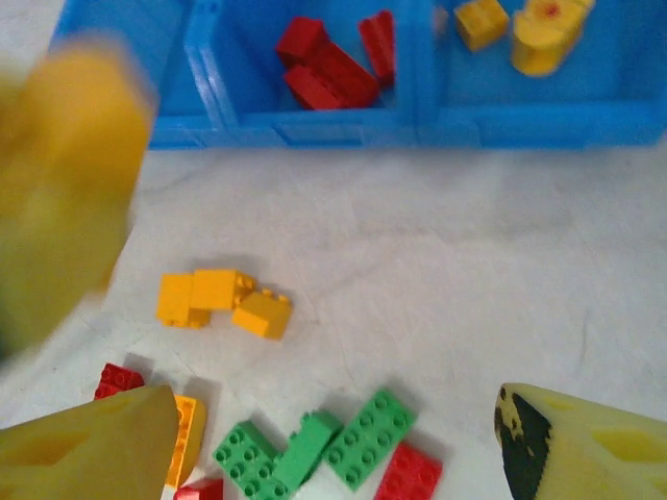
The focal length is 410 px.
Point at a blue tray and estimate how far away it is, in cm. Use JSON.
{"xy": [204, 52], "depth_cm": 29.3}
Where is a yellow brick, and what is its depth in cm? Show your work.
Pixel: (263, 315)
Opposite edges: (240, 304), (287, 322)
Size in the image = sqrt((287 - 240)^2 + (322 - 304)^2) = 50 px
True size: about 3.9 cm
Distance from the camera = focal length * true size / size in the image = 410 * 3.9 / 50 = 32.0 cm
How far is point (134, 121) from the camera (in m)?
0.090
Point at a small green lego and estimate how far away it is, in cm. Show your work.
Pixel: (383, 422)
Opposite edges: (337, 474), (400, 403)
Size in the image = sqrt((400 - 337)^2 + (474 - 403)^2) = 95 px
True size: about 6.4 cm
Distance from the camera = focal length * true size / size in the image = 410 * 6.4 / 95 = 27.6 cm
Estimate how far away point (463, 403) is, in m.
0.280
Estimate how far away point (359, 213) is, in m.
0.341
